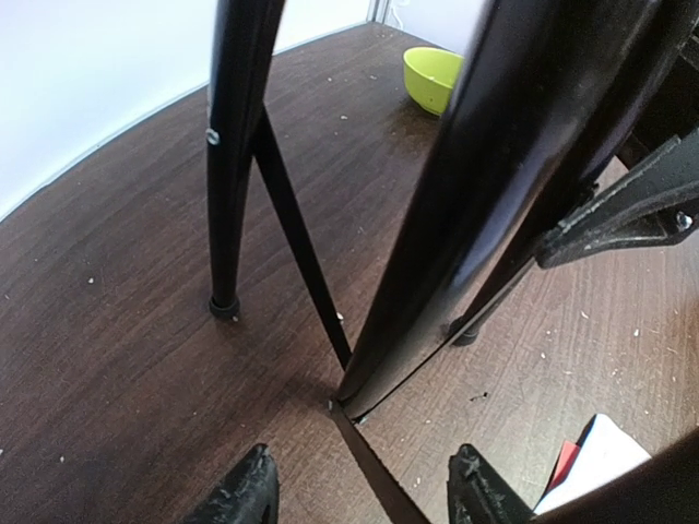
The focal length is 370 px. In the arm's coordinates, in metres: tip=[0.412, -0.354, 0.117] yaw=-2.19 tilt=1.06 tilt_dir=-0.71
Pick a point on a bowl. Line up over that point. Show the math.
Bowl: pixel (421, 75)
Where the gripper would land: (333, 482)
Gap right in the image ≈ 0.068 m
Gap up in the image ≈ 0.357 m
Image right, in the arm's axes = (cos(yaw), sin(yaw)) = (cos(-2.19), sin(-2.19)) = (-0.580, -0.814)
Image up, in the arm's axes = (-sin(yaw), cos(yaw)) = (0.814, -0.580)
Move = gap right · image right + gap up · image up = 0.068 · (-0.580, -0.814) + 0.357 · (0.814, -0.580) = (0.251, -0.262) m
New position = tip + move = (0.412, -0.354) + (0.251, -0.262) = (0.663, -0.616) m
Length of the move = √(0.251² + (-0.262)²) = 0.363 m
Lined up before the move (within 0.02 m)? 0.363 ≥ 0.02, so no
